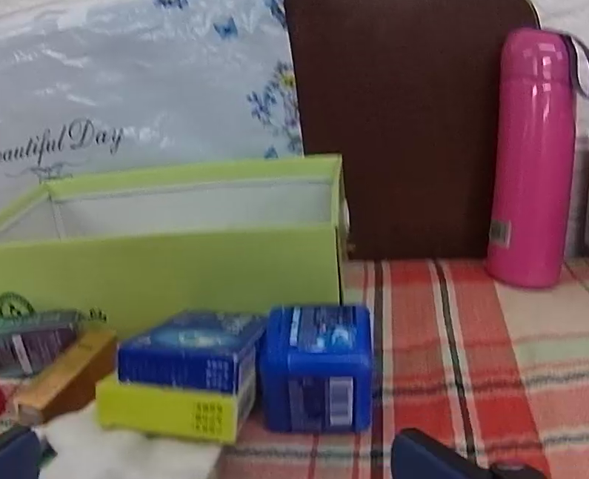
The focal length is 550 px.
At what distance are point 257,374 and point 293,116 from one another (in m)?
0.248

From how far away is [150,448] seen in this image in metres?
0.223

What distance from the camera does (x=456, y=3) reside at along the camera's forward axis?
41.4 centimetres

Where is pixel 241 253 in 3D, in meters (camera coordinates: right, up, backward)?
(-0.031, -0.008, -0.324)

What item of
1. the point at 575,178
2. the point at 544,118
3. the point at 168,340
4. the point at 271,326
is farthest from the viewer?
the point at 575,178

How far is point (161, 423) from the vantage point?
22.9 cm

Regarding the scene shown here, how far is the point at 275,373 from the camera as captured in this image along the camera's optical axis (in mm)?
272

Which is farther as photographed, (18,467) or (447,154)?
(447,154)

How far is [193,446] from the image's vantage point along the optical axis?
23.0cm

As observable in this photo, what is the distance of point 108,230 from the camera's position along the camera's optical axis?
49.9 cm

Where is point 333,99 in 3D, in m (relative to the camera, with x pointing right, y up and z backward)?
(0.034, 0.116, -0.450)

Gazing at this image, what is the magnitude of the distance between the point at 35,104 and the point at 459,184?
15.36 inches

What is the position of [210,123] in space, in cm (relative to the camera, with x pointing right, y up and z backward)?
(-7.0, 10.0, -46.3)

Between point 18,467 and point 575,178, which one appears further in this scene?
point 575,178

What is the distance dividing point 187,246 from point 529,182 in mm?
256

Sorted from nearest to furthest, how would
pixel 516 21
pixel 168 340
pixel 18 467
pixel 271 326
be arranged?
pixel 18 467 → pixel 168 340 → pixel 271 326 → pixel 516 21

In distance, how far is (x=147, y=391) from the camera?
231 mm

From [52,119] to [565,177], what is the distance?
0.443 m

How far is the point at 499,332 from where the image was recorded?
355 mm

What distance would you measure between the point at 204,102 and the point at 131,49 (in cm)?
8.1

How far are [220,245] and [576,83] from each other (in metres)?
0.292

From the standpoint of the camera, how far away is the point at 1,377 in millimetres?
343

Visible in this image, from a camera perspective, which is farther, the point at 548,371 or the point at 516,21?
the point at 516,21
